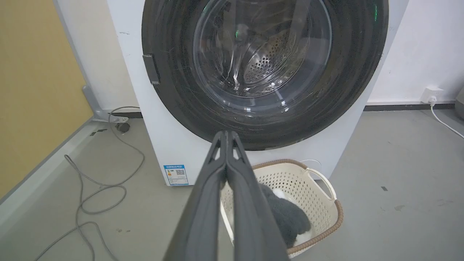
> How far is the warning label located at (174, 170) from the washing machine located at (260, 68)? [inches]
16.9in
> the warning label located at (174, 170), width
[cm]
6.8cm
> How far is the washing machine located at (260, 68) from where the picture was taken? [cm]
46.4cm
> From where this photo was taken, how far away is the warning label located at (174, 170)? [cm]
60.6cm
